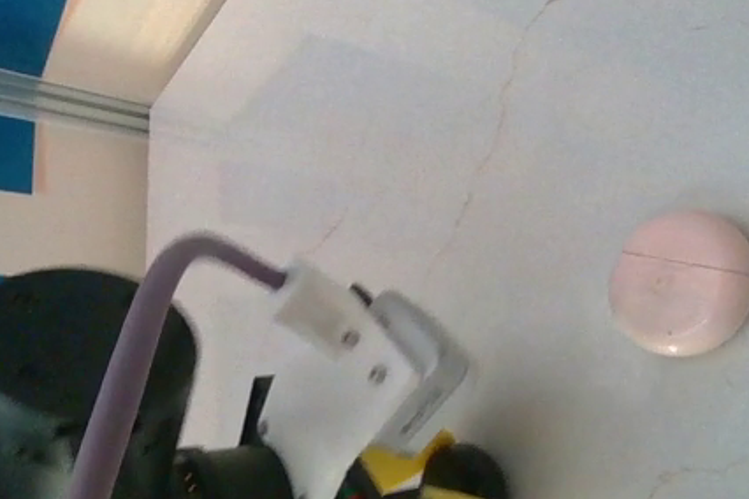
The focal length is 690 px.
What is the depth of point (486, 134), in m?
0.34
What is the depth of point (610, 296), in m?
0.25
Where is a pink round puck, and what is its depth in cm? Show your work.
Location: (683, 282)
Endpoints: (683, 211), (683, 355)
Apparent span = 355 − 211 = 144 px
Real span ≈ 4.8 cm
Depth = focal length × real span / apparent span = 690 × 4.8 / 144 = 23.0 cm
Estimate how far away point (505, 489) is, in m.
0.31
